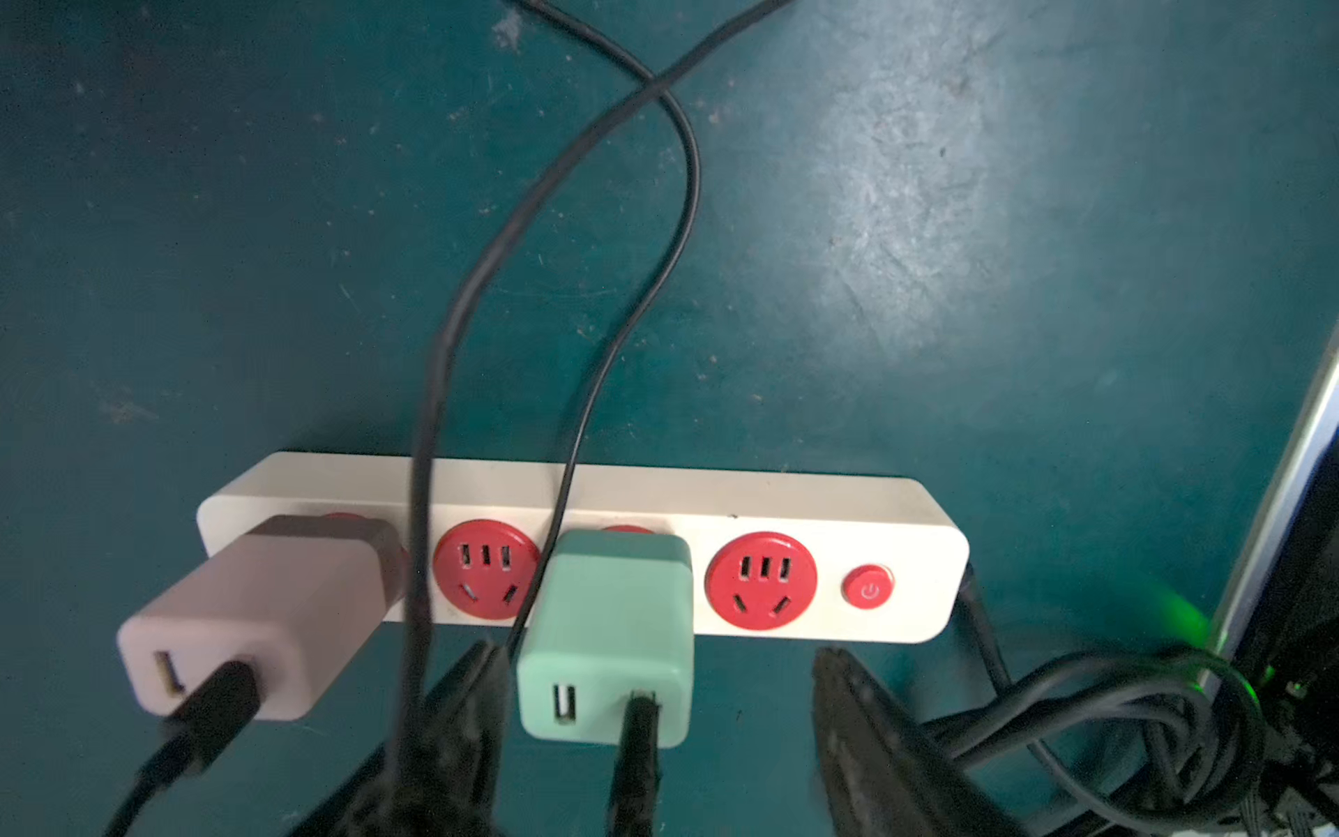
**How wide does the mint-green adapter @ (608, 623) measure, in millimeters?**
38

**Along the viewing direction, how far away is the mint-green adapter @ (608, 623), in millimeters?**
108

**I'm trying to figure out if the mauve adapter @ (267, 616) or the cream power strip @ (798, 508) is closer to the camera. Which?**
mauve adapter

